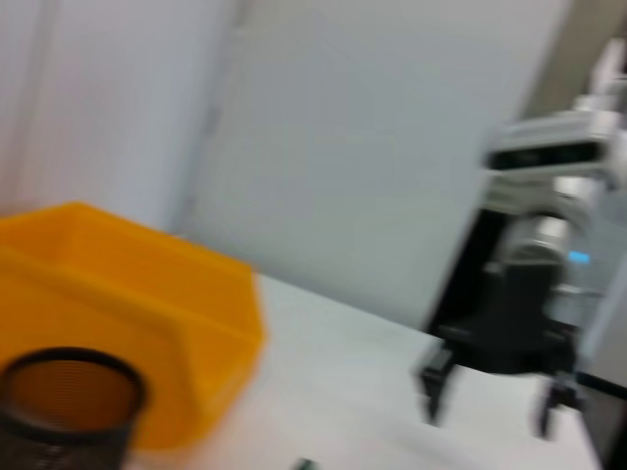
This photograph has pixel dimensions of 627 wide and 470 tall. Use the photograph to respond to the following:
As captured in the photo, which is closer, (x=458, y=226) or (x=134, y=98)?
(x=134, y=98)

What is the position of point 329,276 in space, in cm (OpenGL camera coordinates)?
(3.3, -5.8, -88.1)

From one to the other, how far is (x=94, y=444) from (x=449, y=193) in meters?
0.615

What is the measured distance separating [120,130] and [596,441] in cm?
234.6

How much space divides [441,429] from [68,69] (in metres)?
0.487

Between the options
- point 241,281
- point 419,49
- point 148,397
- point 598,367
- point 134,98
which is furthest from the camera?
point 598,367

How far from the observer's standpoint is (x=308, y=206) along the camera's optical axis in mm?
866

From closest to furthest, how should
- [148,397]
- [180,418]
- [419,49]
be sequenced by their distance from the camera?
[148,397] < [180,418] < [419,49]

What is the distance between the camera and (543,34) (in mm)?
741

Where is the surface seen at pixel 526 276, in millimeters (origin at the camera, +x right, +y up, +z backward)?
(168, -30, -461)

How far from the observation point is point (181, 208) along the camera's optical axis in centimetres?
90.1

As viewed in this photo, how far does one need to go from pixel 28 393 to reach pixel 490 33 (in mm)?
659

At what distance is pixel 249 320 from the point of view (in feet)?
1.737

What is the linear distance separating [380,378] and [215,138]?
1.409 ft

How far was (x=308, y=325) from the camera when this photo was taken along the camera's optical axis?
738mm

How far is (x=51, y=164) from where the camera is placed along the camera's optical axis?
1.815 feet

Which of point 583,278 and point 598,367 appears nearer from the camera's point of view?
point 583,278

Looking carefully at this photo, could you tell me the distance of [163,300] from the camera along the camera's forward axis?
21.43 inches

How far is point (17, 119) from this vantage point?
483 mm

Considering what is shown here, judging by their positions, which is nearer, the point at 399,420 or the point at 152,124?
the point at 399,420

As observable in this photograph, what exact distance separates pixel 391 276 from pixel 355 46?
323mm

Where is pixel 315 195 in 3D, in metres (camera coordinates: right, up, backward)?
(0.012, 0.061, -0.860)

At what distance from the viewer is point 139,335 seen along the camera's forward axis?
1.343ft
